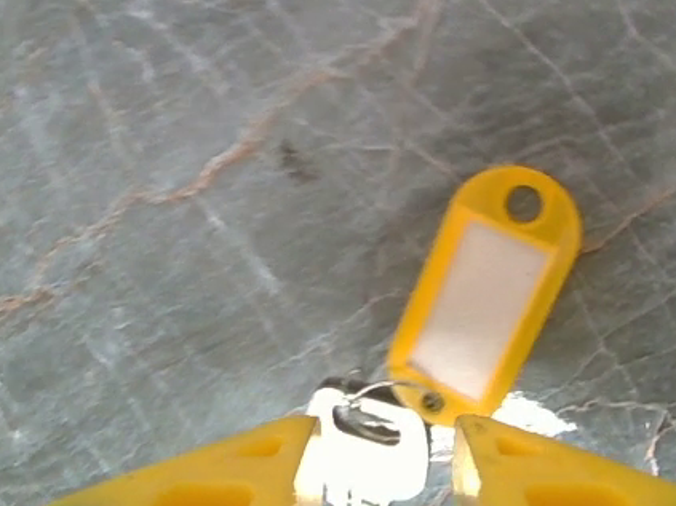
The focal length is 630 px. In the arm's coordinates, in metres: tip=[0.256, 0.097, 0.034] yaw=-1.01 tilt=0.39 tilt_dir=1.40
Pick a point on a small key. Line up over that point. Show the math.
Small key: pixel (374, 444)
Where the gripper would land: (421, 384)
Offset right in the picture ≈ -0.009 m
Offset up in the picture ≈ -0.014 m
Picture right, in the arm's axes = (cos(yaw), sin(yaw)) = (cos(-1.01), sin(-1.01)) = (0.532, -0.847)
Picture up, in the arm's axes = (-sin(yaw), cos(yaw)) = (0.847, 0.532)
Move = offset right × picture right + offset up × picture up = -0.009 × (0.532, -0.847) + (-0.014) × (0.847, 0.532) = (-0.017, 0.000) m
Goal = tip + move = (0.256, 0.097) + (-0.017, 0.000) = (0.239, 0.097) m
Distance to move = √((-0.017)² + 0.000²) = 0.017 m
Lined up before moving (within 0.02 m)? 0.017 < 0.02, so yes
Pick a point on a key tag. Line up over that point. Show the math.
Key tag: pixel (510, 237)
Where the gripper would land: (421, 384)
Offset right in the picture ≈ 0.014 m
Offset up in the picture ≈ 0.028 m
Picture right, in the arm's axes = (cos(yaw), sin(yaw)) = (cos(-1.01), sin(-1.01)) = (0.532, -0.847)
Picture up, in the arm's axes = (-sin(yaw), cos(yaw)) = (0.847, 0.532)
Move = offset right × picture right + offset up × picture up = 0.014 × (0.532, -0.847) + 0.028 × (0.847, 0.532) = (0.031, 0.003) m
Goal = tip + move = (0.256, 0.097) + (0.031, 0.003) = (0.287, 0.100) m
Distance to move = √(0.031² + 0.003²) = 0.031 m
Lined up before moving (within 0.02 m)? 0.031 ≥ 0.02, so no
